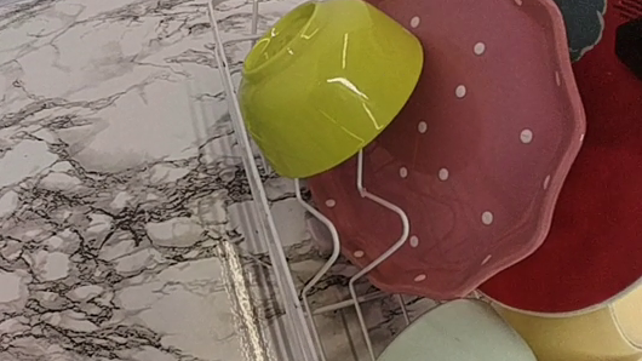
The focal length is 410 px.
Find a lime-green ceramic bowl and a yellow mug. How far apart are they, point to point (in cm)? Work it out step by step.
Lime-green ceramic bowl: pixel (332, 72), depth ≈ 18.4 cm
Yellow mug: pixel (577, 349), depth ≈ 17.8 cm
Gap across the image ≈ 19.7 cm
Depth gap = 18.4 - 17.8 = 0.6 cm
Straight-line distance = √(gap across the image² + depth gap²) = √(19.7² + 0.6²) = 19.7 cm
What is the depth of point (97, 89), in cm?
32.3
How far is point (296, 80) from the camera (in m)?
0.189
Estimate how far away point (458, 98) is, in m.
0.197
